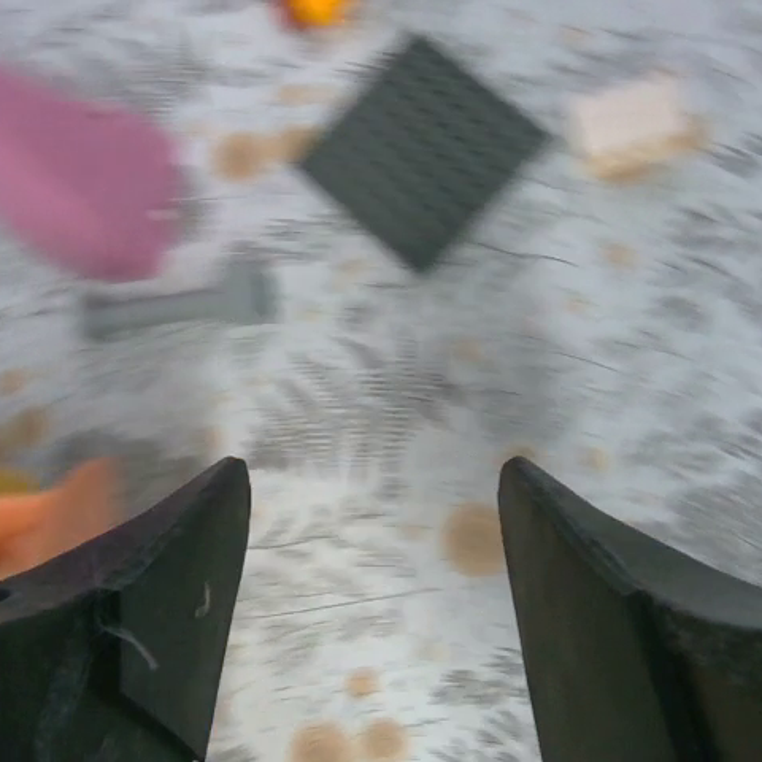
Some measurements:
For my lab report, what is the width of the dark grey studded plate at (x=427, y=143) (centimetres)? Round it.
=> 12
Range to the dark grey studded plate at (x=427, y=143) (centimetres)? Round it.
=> 46
